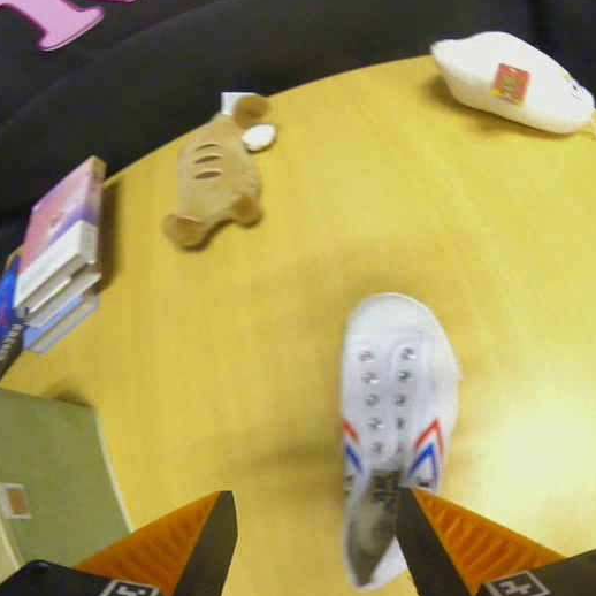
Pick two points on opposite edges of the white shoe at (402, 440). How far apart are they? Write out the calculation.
Physical size ≈ 7.2 cm
Edge pixels: (343, 440), (449, 440)
Size in the image = 449 - 343 = 106 px
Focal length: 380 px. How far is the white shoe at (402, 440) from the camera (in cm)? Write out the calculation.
Depth = focal length · physical size / size in the image = 380 · 7.2 / 106 = 25.8 cm
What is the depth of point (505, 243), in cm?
29.3
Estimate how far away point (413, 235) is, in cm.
32.9
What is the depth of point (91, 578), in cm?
6.3
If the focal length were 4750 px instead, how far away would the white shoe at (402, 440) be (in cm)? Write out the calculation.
Depth = focal length · physical size / size in the image = 4750 · 7.2 / 106 = 322.6 cm
